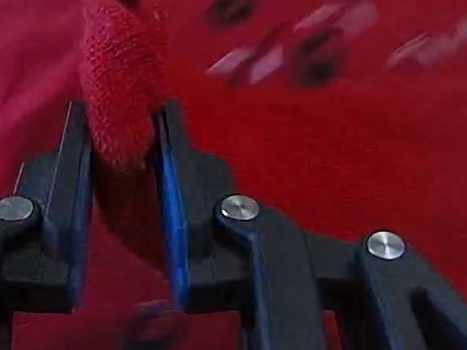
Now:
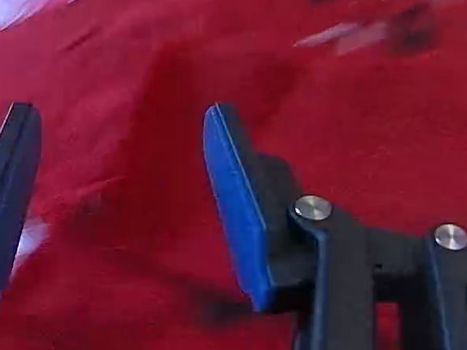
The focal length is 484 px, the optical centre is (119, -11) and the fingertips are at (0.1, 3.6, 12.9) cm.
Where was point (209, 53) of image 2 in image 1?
[103, 74]
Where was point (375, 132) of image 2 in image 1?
[279, 158]
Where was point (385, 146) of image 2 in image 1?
[290, 172]
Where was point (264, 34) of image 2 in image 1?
[160, 57]
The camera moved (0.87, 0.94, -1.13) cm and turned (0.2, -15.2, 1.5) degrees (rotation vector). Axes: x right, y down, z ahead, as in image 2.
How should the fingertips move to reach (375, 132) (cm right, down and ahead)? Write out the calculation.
Same point in image 1: (279, 158)
Lens distortion: too large to triangulate
Estimated depth ≈ 15.4 cm
Right of the camera ≈ 9.4 cm
Down from the camera ≈ 5.2 cm
Offset = (right, down, depth) - fingertips = (9.4, 5.2, 15.4) - (0.1, 3.6, 12.9) = (9.3, 1.6, 2.5) cm
Between the fingers? no
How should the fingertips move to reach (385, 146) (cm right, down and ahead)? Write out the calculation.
Same point in image 1: (290, 172)
Lens distortion: too large to triangulate
Estimated depth ≈ 14.7 cm
Right of the camera ≈ 9.5 cm
Down from the camera ≈ 5.6 cm
Offset = (right, down, depth) - fingertips = (9.5, 5.6, 14.7) - (0.1, 3.6, 12.9) = (9.4, 2.0, 1.8) cm
Between the fingers? no
